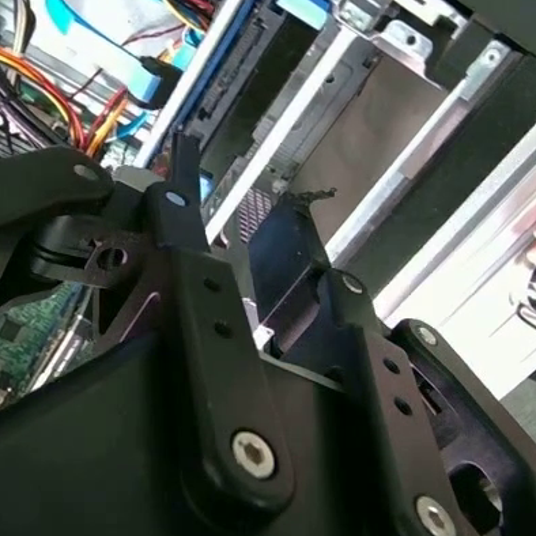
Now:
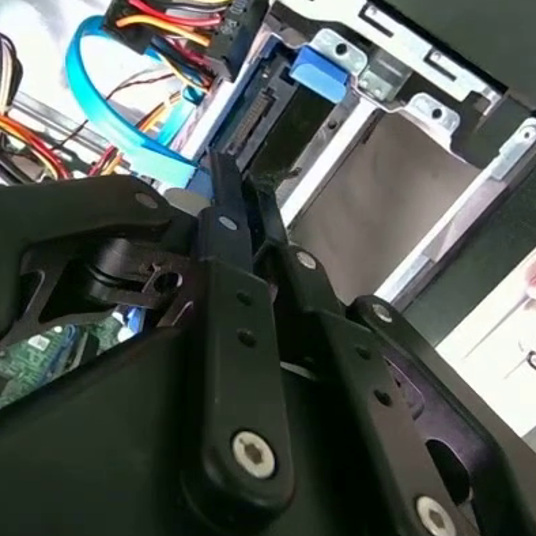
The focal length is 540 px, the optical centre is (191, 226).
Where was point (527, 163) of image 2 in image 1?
[491, 85]
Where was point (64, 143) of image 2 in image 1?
[74, 96]
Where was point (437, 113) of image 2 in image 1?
[411, 40]
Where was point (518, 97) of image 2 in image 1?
[483, 21]
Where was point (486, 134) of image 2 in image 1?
[454, 57]
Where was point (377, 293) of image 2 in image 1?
[357, 209]
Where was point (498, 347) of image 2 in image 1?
[489, 300]
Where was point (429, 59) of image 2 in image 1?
out of view
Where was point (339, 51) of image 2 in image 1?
out of view
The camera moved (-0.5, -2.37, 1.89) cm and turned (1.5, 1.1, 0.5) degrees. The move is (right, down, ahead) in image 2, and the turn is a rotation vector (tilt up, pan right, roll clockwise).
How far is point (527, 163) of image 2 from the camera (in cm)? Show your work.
In image 1: (491, 85)
Lens distortion: small
Corrected for the turn = (491, 85) rotated by (-1.5, -1.1, -0.5) degrees = (475, 99)
Disparity in y = 99 - 163 = -64 px
Pixels from centre = 99 - 226 = -127 px
Depth = (focal length × move down - pixels from centre × move ahead) / disparity = (540 × (-2.37) - (-127) × 1.89) / (-64) = (-1279.8 - (-240.03)) / (-64) = -1039.77 / (-64) = 16.2 cm
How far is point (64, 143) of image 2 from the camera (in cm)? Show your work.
In image 1: (74, 96)
Lens distortion: small
Corrected for the turn = (74, 96) rotated by (-1.5, -1.1, -0.5) degrees = (63, 111)
Disparity in y = 111 - 143 = -32 px
Pixels from centre = 111 - 226 = -115 px
Depth = (focal length × move down - pixels from centre × move ahead) / disparity = (540 × (-2.37) - (-115) × 1.89) / (-32) = (-1279.8 - (-217.35)) / (-32) = -1062.45 / (-32) = 33.2 cm
